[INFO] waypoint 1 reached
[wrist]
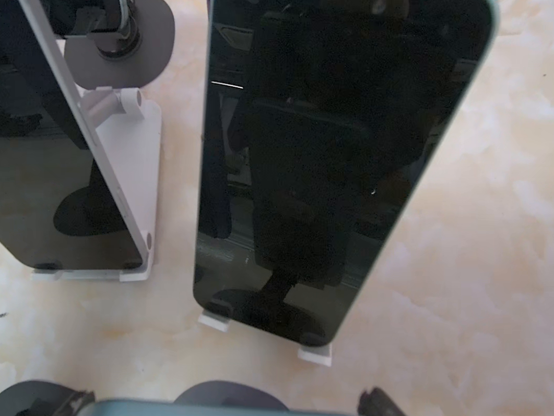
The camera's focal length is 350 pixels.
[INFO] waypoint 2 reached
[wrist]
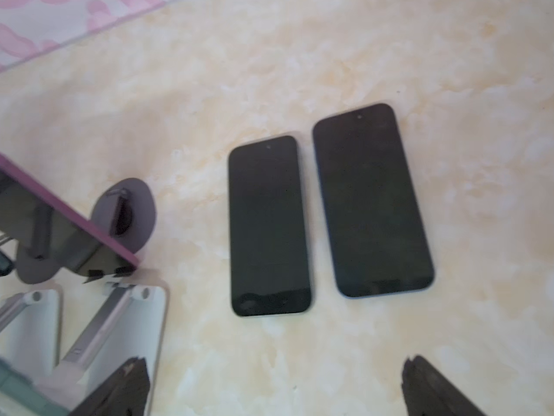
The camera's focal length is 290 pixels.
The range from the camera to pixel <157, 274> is 27.9cm.
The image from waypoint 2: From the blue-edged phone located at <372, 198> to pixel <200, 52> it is 25.9cm.
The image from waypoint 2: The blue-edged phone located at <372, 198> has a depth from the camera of 23.5cm.
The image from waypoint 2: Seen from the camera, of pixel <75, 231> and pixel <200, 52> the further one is pixel <200, 52>.
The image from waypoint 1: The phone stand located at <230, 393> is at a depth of 18.6cm.
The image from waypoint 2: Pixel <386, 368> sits 20.8cm from the camera.
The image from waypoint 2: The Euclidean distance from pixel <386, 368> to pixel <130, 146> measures 32.8cm.
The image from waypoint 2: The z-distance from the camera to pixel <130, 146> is 33.5cm.
